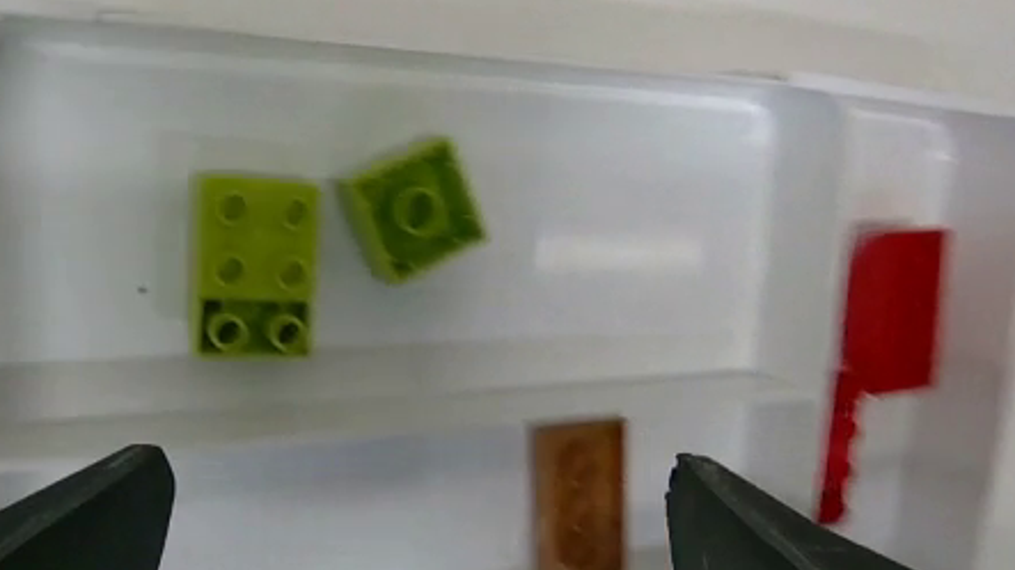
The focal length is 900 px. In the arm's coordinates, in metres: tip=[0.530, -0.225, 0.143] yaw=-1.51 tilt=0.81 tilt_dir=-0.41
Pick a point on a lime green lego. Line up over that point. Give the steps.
Lime green lego: at (411, 211)
Spot straight below the gripper: (241, 359)
Error right in the image ≈ 0.045 m
Error up in the image ≈ 0.041 m
Image right, in the arm's axes = (cos(yaw), sin(yaw)) = (cos(-1.51), sin(-1.51)) = (0.061, -0.998)
Image up, in the arm's axes = (-sin(yaw), cos(yaw)) = (0.998, 0.061)
Move = error right × image right + error up × image up = 0.045 × (0.061, -0.998) + 0.041 × (0.998, 0.061) = (0.044, -0.042) m
New position = tip + move = (0.530, -0.225) + (0.044, -0.042) = (0.574, -0.267) m
Length of the move = √(0.044² + (-0.042)²) = 0.061 m
Lined up before the move (within 0.02 m)? 0.061 ≥ 0.02, so no
